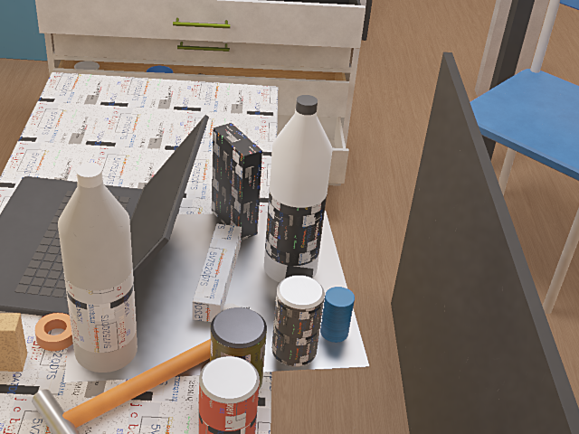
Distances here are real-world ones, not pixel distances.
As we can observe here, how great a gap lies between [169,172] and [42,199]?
0.828 feet

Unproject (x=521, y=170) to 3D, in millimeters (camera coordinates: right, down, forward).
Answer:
(804, -161, 2802)

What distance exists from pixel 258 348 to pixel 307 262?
251mm

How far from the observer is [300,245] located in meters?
1.237

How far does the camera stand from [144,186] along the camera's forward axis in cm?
143.8

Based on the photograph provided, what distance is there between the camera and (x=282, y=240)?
1.235 meters

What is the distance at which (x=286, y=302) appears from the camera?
1.080 m

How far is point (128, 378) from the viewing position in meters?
1.111

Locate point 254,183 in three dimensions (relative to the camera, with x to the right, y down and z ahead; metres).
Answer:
(-0.056, -0.053, 1.306)

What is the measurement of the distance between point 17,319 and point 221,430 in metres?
0.317

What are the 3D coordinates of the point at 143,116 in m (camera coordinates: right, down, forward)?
(-0.301, -0.208, 1.658)

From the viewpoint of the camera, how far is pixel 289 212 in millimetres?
1199

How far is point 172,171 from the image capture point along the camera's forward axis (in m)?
1.293

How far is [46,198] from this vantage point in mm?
1396

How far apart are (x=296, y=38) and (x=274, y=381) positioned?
35.33 inches

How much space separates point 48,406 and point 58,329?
0.165 meters

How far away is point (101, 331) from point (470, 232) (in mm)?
705

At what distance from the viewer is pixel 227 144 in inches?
50.83
